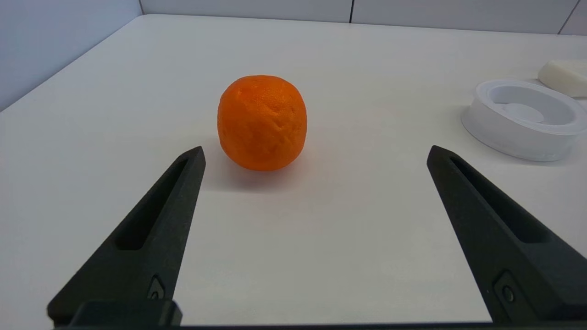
The surface at (390, 184) lies at roughly twenty-five centimetres from the camera.
Checking the surface at (402, 191) against the surface at (552, 35), the farther from the camera turns out to be the surface at (552, 35).
The surface at (267, 184) lies at roughly twenty-five centimetres from the camera.
